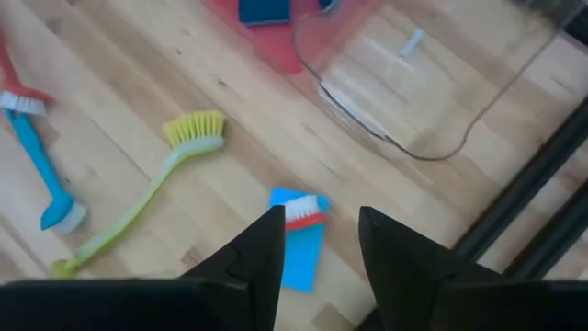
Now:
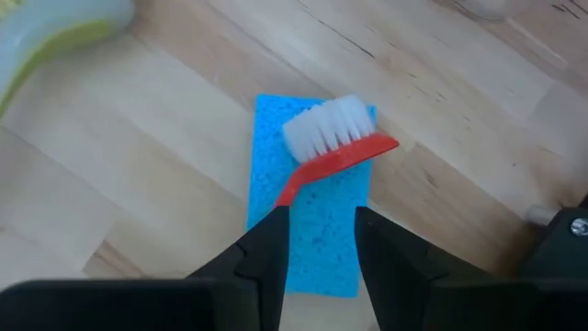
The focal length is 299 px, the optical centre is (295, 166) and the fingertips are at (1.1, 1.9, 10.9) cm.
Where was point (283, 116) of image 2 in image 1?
[286, 200]
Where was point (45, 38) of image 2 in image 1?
[188, 155]
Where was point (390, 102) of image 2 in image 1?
[341, 196]
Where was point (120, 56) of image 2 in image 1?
[215, 160]
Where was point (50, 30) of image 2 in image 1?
[190, 152]
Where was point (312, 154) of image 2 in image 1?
[291, 218]
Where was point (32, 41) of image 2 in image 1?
[180, 158]
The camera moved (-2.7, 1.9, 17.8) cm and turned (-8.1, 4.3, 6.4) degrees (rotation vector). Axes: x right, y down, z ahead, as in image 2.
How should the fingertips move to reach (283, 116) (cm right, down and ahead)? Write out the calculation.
Same point in image 1: (286, 200)
Lens distortion: small
Corrected for the turn = (286, 200) rotated by (8.1, -4.3, -6.4) degrees = (265, 160)
Shift in y = 160 - 116 = 44 px
Pixels from centre = 160 - 166 = -6 px
Depth = (focal length · move down - pixels from centre · move ahead) / shift = (299 · 1.9 - (-6) · 17.8) / 44 = (568.1 - (-106.8)) / 44 = 674.9 / 44 = 15.3 cm
Right of the camera = (x - centre x) · depth / focal length = (283 - 295) · 15.3 / 299 = -0.6 cm
Down from the camera = (y - centre y) · depth / focal length = (116 - 166) · 15.3 / 299 = -2.6 cm
From the fingertips = (right, down, depth) - fingertips = (-0.6, -2.6, 15.3) - (1.1, 1.9, 10.9) = (-1.7, -4.5, 4.4) cm
Would the fingertips close on that exact spot? no
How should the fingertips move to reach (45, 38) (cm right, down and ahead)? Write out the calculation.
Same point in image 1: (188, 155)
Lens distortion: small
Corrected for the turn = (188, 155) rotated by (8.1, -4.3, -6.4) degrees = (157, 125)
Shift in x = 157 - 45 = 112 px
Pixels from centre = 157 - 295 = -138 px
Depth = (focal length · move right - pixels from centre · move ahead) / shift = (299 · (-2.7) - (-138) · 17.8) / 112 = (-807.3 - (-2456.4)) / 112 = 1649.1 / 112 = 14.7 cm
Right of the camera ≈ -12.5 cm
Down from the camera ≈ -6.4 cm
From the fingertips = (right, down, depth) - fingertips = (-12.5, -6.4, 14.7) - (1.1, 1.9, 10.9) = (-13.6, -8.3, 3.8) cm
Would the fingertips close on that exact spot? no
